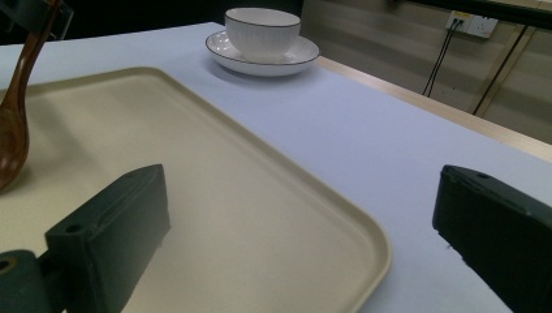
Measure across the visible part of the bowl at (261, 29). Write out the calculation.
Actual span ≈ 9.9 cm
Edges: (228, 35), (297, 35)
Apparent span = 297 - 228 = 69 px
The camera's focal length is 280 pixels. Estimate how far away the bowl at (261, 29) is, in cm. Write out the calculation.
Distance = focal length × actual span / apparent span = 280 × 9.9 / 69 = 40.2 cm
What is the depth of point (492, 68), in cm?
117.5
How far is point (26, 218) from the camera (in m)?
0.194
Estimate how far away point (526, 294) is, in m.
0.063
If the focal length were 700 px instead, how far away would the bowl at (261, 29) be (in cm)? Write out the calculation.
Distance = focal length × actual span / apparent span = 700 × 9.9 / 69 = 100.4 cm
